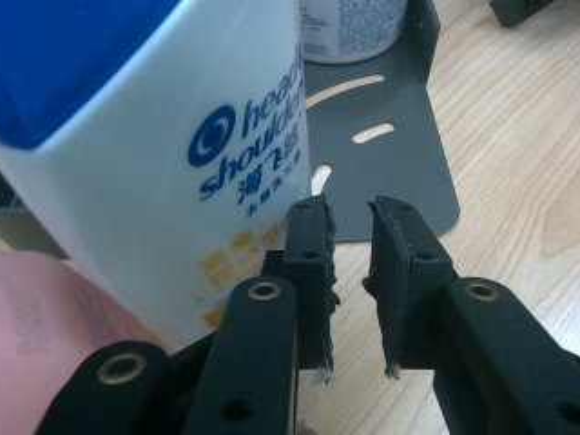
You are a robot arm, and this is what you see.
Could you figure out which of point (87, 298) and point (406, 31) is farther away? point (406, 31)
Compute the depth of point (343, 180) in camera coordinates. 19.9 centimetres
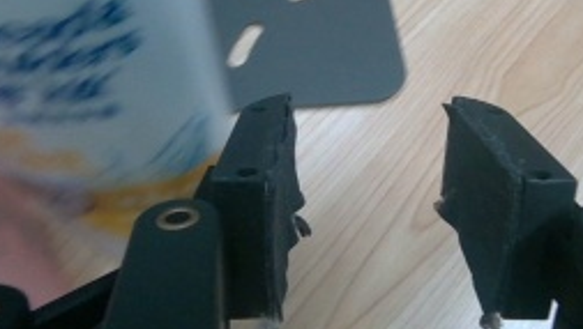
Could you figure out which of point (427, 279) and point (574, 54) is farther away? point (574, 54)
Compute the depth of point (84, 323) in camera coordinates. 7.0 centimetres
